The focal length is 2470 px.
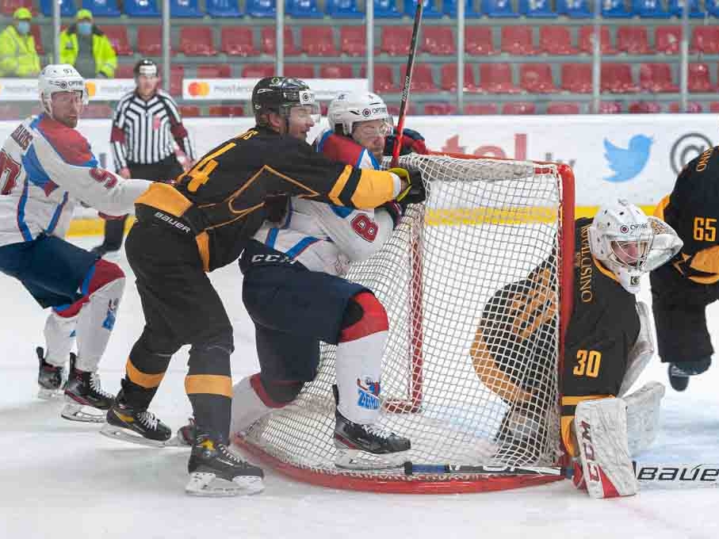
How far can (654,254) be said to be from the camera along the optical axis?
6.99 m

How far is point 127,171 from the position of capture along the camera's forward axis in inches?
545

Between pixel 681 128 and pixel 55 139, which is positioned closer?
pixel 55 139

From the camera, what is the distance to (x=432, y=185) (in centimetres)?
668

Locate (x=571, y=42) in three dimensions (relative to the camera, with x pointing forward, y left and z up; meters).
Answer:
(17.39, -1.49, 1.60)

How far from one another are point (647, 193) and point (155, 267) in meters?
11.0

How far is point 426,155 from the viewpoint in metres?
6.86

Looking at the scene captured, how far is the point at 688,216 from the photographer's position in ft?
25.7

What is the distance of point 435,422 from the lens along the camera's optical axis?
7117 mm

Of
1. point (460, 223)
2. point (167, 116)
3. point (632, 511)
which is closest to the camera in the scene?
point (632, 511)

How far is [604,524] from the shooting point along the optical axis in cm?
564

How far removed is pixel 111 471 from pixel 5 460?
1.28 ft

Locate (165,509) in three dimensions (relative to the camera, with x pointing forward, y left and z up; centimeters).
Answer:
(593, 47, -57)

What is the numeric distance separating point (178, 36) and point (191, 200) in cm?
1074

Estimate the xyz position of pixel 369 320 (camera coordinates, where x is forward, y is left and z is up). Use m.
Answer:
(6.09, -0.03, -0.13)

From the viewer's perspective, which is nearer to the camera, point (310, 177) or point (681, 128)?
point (310, 177)

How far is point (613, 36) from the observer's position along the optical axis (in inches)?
699

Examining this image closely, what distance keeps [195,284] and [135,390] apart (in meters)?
0.70

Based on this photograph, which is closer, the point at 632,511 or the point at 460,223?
the point at 632,511

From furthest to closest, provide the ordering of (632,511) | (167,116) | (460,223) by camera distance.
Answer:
(167,116)
(460,223)
(632,511)

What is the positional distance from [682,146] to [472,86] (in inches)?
59.7

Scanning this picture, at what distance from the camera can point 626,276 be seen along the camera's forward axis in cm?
638

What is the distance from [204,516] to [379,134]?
136 centimetres
